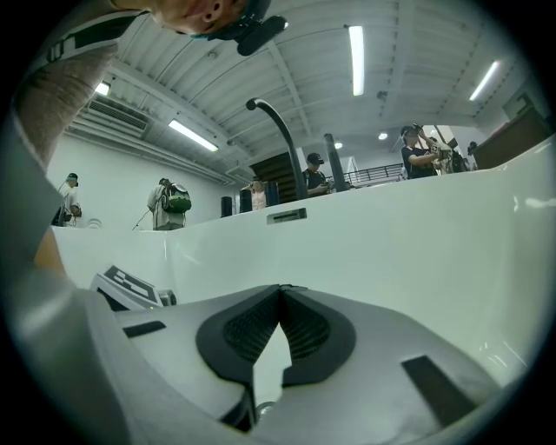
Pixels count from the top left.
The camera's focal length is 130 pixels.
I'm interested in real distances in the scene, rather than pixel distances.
distance from the spot at pixel <201, 159> to the spot at pixel <204, 168>? No need to be exact. Reply in plain English.

Roughly 0.3 m in a straight line.

Compute the norm of the vector from the tall dark curved faucet at <282, 131> to the spot at pixel <171, 236>. No need to be exact. Reply in plain English. If it isn't there, say 'None'.

Around 0.8 m, point to point.

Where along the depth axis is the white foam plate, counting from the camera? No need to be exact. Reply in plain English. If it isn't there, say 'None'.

None

What's the camera's distance to the spot at pixel <364, 115>? No need to be exact. Reply in plain English.

The depth is 2.2 m.

Given 0.72 m, is the overflow plate nearer the camera than that? Yes or no? If it isn't there, say 'None'.

Yes.

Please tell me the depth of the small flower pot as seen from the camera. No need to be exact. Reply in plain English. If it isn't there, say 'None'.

None

